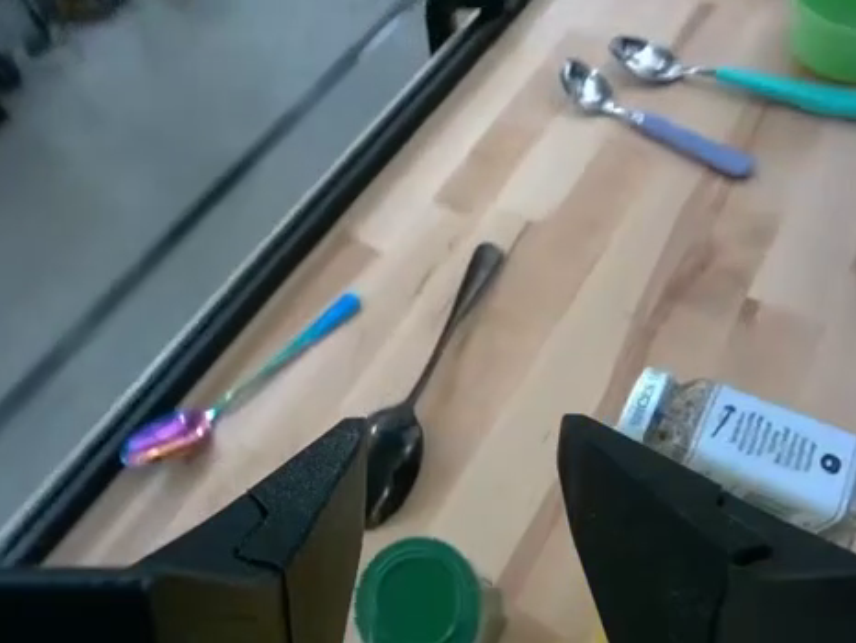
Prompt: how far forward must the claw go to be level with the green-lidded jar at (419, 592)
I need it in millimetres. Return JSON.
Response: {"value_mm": 68}

